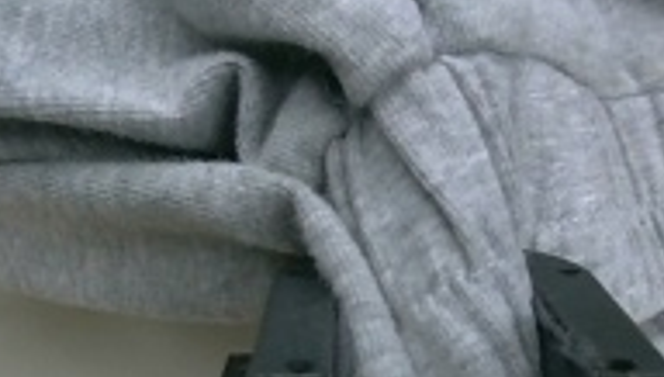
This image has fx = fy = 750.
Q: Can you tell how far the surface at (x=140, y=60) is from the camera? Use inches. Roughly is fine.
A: 4 inches
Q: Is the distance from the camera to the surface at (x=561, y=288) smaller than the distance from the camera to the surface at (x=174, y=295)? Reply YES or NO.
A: YES
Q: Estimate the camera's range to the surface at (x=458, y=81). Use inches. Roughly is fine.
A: 4 inches
